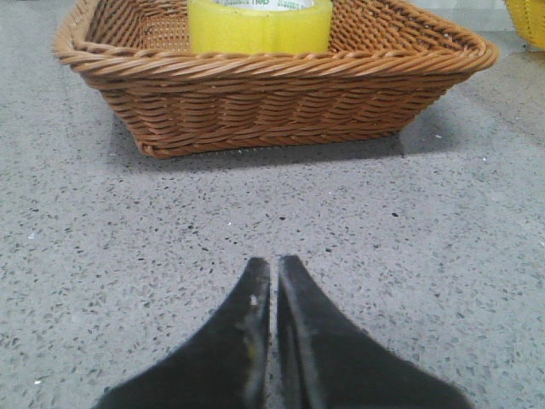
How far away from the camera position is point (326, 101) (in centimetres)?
23.4

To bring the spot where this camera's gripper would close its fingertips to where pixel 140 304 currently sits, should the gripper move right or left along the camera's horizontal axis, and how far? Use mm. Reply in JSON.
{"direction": "left", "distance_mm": 51}

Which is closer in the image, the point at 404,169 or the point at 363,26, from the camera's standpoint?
the point at 404,169

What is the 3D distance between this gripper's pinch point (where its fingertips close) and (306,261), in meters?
0.072

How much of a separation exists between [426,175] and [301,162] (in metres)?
0.074

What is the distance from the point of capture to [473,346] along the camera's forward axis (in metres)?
0.157

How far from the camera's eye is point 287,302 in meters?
0.088

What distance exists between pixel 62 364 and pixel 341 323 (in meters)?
0.109

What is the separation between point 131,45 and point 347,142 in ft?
0.660

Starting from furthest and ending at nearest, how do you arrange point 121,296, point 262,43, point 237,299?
point 262,43, point 121,296, point 237,299

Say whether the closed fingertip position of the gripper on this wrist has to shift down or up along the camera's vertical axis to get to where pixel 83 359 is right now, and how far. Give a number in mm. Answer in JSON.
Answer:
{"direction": "down", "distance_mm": 25}

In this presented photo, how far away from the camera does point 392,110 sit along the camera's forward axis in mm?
256

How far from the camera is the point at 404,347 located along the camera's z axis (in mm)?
155

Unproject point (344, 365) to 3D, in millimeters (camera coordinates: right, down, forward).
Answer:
(11, 26, 62)

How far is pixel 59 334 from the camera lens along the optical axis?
15.0 cm

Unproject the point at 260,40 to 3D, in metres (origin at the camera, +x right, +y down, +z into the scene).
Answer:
(-0.009, -0.100, 0.286)

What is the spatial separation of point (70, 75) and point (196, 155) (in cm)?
16.4

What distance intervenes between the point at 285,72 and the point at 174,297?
0.375 ft

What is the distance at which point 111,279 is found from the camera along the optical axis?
171 mm

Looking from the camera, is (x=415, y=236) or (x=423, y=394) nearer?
(x=423, y=394)

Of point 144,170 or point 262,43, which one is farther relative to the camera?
point 262,43

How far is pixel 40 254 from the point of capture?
0.592 ft

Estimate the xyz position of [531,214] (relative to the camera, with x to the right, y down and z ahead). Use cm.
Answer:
(13.9, 1.4, 22.7)

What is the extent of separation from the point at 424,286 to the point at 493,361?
37mm

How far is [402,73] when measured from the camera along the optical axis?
21.6 cm

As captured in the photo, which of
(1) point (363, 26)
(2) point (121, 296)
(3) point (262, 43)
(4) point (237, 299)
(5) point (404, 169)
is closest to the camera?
(4) point (237, 299)

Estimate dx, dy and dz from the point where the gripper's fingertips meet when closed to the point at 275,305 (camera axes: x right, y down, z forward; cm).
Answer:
(0.1, 1.1, 4.0)
